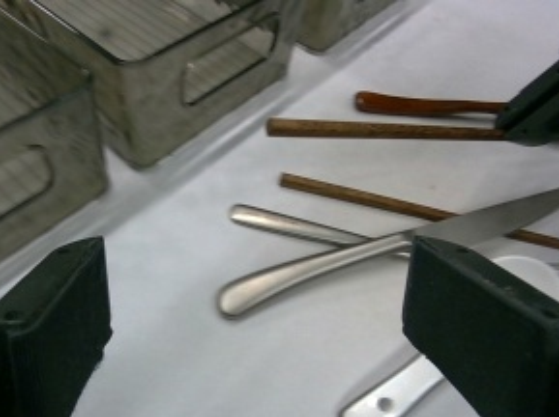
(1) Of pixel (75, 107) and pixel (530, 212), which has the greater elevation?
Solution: pixel (75, 107)
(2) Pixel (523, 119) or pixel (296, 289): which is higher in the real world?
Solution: pixel (523, 119)
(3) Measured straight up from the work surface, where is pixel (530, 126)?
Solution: 6.1 centimetres
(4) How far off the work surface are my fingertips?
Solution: 10.1 centimetres
